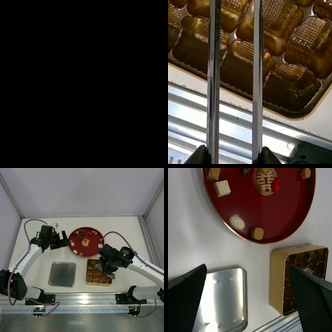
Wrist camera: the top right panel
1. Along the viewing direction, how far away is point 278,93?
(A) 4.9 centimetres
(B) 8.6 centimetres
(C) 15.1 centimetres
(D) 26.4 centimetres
(D) 26.4 centimetres
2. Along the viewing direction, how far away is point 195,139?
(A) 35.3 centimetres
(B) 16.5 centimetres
(A) 35.3 centimetres
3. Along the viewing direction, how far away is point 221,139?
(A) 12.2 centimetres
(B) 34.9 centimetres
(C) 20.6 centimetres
(B) 34.9 centimetres
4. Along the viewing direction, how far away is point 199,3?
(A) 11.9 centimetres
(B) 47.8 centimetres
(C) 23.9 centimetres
(C) 23.9 centimetres
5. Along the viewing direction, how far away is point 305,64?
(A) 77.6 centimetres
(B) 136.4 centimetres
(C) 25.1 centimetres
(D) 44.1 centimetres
(C) 25.1 centimetres
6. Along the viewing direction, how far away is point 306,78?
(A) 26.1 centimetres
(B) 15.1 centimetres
(A) 26.1 centimetres
